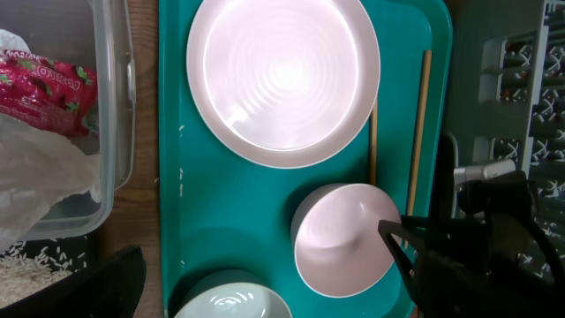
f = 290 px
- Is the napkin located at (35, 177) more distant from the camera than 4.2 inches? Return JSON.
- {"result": true}
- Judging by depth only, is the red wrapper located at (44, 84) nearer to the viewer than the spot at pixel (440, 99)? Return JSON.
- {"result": true}
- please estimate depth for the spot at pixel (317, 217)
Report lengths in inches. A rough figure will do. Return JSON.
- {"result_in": 12}
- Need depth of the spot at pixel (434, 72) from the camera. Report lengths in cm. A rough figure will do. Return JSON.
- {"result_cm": 33}
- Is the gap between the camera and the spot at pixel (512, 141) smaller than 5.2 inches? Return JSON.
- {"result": false}
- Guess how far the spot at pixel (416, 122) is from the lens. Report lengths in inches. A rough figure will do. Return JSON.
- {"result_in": 13}
